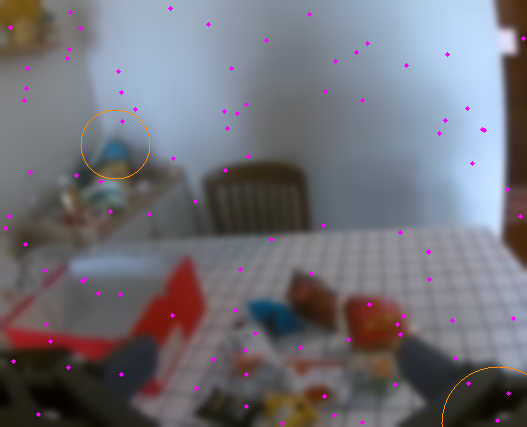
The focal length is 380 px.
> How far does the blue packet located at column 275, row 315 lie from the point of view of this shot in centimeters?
approx. 48.0 cm
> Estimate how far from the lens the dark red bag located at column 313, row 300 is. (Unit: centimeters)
approx. 49.5 cm
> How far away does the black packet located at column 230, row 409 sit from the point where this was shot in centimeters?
approx. 36.3 cm
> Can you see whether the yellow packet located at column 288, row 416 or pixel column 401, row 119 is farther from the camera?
pixel column 401, row 119
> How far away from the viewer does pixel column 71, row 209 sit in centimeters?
approx. 100.1 cm
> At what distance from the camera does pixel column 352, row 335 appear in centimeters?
approx. 42.3 cm
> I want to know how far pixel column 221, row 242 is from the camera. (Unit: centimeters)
approx. 84.3 cm
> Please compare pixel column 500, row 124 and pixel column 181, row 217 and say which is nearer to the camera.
pixel column 500, row 124
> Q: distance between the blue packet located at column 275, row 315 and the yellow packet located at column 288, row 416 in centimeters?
approx. 16.3 cm
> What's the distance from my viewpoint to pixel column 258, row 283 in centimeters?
approx. 65.3 cm
